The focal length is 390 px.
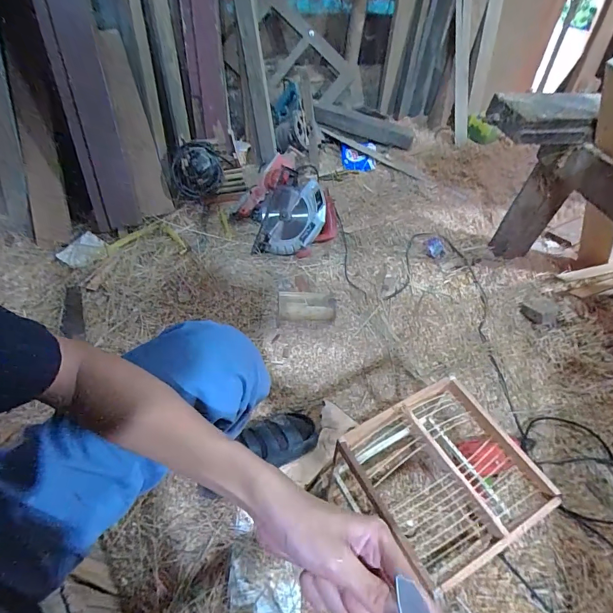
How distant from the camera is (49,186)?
119.8 centimetres

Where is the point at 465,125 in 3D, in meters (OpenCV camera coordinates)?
(0.713, -0.814, 1.739)

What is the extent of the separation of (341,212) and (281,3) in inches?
32.57

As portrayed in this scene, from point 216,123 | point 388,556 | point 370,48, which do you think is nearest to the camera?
point 388,556

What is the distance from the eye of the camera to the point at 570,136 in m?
0.884

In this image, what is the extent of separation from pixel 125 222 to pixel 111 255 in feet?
0.485

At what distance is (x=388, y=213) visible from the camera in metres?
1.440

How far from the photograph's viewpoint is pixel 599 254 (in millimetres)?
1185

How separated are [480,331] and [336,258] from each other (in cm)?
48.4

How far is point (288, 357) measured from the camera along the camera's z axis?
1.025 meters

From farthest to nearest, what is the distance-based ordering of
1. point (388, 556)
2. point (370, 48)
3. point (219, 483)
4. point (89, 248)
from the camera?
point (370, 48)
point (89, 248)
point (219, 483)
point (388, 556)

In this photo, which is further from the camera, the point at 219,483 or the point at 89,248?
the point at 89,248

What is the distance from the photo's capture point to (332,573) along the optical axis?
0.267 m

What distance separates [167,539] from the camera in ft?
2.415

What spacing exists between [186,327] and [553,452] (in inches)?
36.67

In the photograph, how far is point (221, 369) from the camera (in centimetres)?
42.6

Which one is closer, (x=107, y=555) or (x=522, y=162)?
(x=107, y=555)

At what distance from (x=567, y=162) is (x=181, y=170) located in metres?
1.110

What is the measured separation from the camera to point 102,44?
113.8cm

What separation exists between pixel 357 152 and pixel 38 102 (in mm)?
1115

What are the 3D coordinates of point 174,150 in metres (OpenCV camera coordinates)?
(-0.432, -0.508, 1.262)

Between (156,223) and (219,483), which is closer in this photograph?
(219,483)

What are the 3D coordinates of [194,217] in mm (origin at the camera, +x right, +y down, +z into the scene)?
(-381, -305, 1322)
